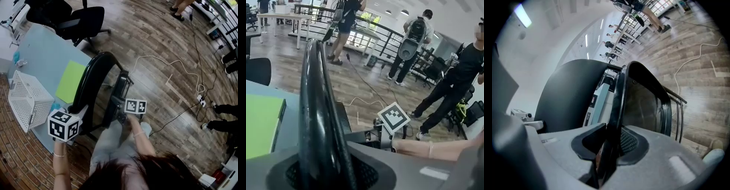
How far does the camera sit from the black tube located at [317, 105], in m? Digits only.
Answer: 0.085
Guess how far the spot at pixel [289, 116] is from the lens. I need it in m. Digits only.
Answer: 0.211
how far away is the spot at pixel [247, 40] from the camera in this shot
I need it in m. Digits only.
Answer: 0.413
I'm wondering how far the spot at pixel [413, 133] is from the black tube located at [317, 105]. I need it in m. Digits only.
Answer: 1.896
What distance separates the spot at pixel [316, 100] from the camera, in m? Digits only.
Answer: 0.087
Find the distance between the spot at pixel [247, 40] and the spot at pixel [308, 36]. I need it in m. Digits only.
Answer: 2.483
